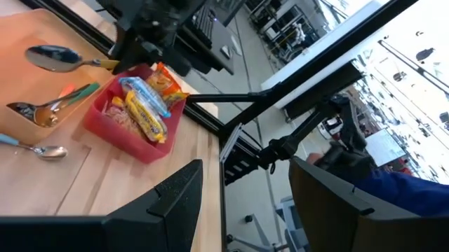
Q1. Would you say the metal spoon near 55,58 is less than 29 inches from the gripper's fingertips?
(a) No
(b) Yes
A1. (b)

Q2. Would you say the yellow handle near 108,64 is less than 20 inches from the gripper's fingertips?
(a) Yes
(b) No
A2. (a)

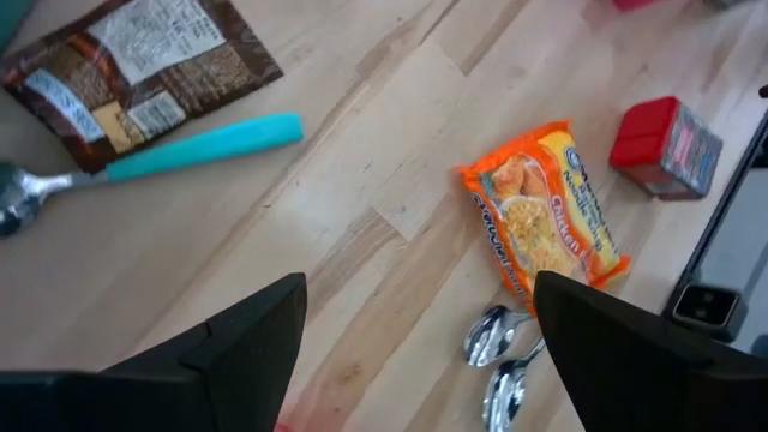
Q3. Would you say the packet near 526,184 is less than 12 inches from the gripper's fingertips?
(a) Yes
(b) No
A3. (a)

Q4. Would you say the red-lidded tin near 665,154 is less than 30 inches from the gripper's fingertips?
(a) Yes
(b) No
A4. (a)

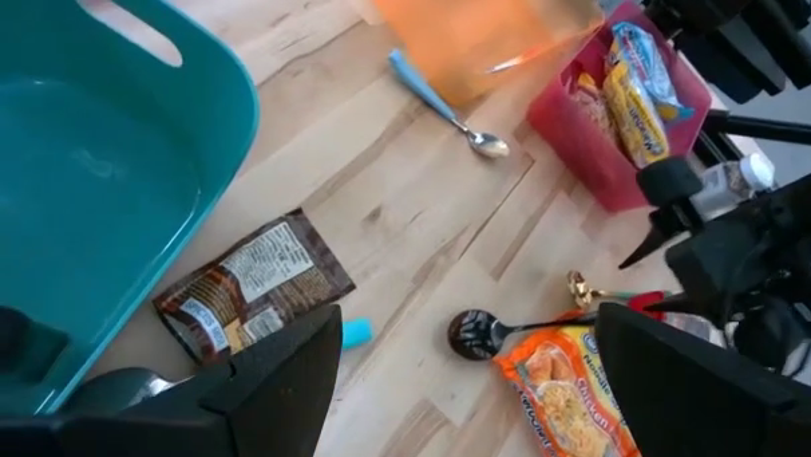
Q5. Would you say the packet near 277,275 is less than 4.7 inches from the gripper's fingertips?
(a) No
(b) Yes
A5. (a)

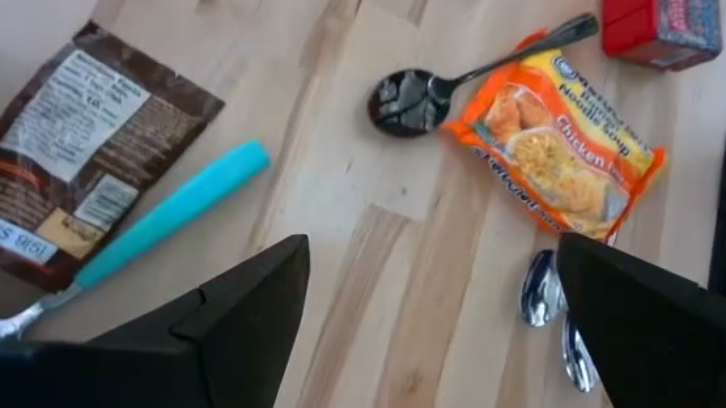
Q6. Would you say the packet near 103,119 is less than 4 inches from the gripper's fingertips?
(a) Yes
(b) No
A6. (b)

